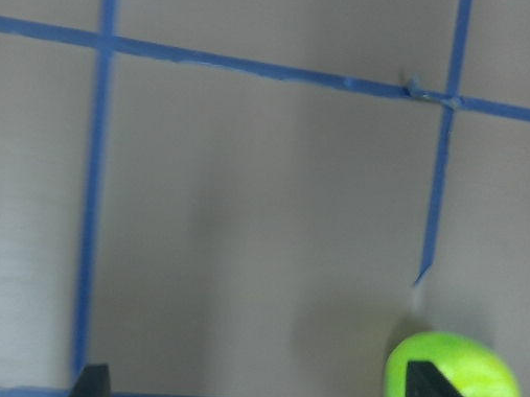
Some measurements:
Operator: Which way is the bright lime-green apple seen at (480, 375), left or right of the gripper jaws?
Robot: The bright lime-green apple seen at (480, 375) lies to the gripper's right.
